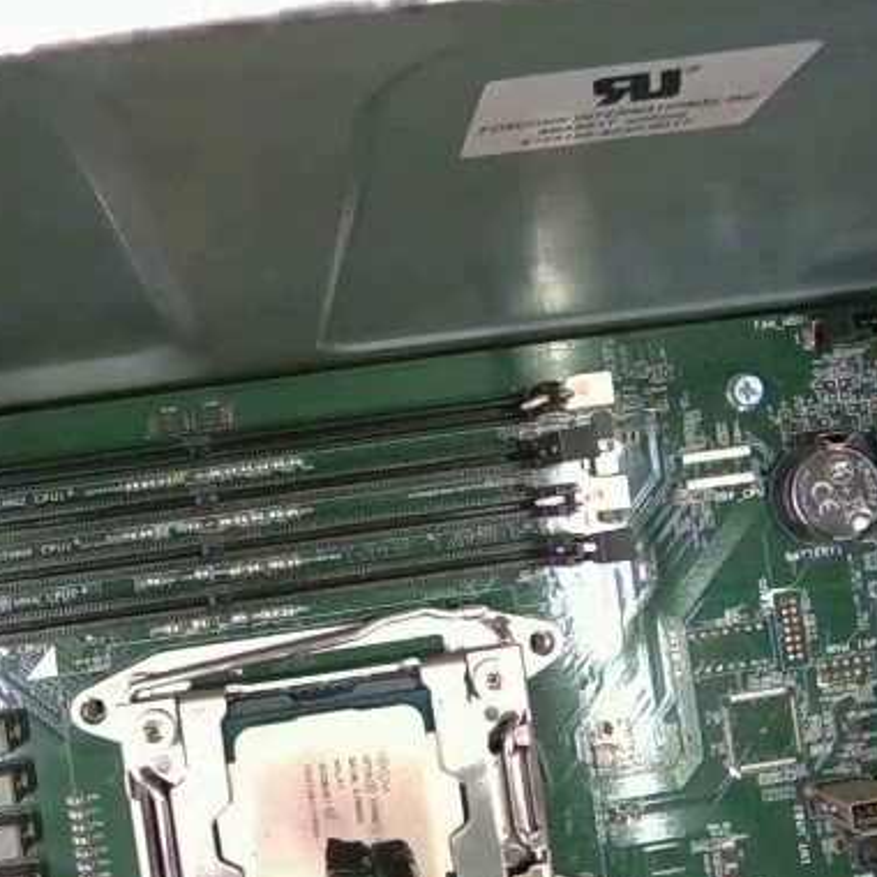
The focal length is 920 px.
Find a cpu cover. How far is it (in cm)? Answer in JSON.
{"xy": [513, 765], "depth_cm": 18.5}
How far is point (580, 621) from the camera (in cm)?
19.3
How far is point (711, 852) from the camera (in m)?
0.193
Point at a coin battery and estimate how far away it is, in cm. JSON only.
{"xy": [825, 490], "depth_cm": 19.1}
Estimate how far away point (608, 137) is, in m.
0.093
